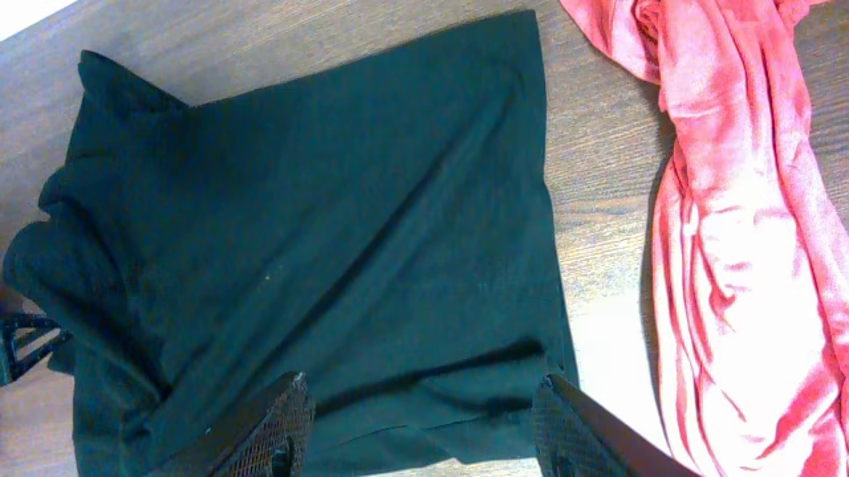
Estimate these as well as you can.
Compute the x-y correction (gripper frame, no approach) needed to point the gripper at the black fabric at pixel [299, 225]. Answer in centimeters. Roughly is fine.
12 centimeters to the left, 10 centimeters down
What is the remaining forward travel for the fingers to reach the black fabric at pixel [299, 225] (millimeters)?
roughly 321 millimeters
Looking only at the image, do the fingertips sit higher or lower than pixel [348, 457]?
higher
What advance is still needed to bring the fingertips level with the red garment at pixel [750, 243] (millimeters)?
roughly 220 millimeters
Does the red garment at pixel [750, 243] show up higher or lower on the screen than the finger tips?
higher
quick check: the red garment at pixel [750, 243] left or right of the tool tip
right
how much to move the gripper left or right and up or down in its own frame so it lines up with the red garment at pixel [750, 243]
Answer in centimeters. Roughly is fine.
25 centimeters to the right, 7 centimeters down
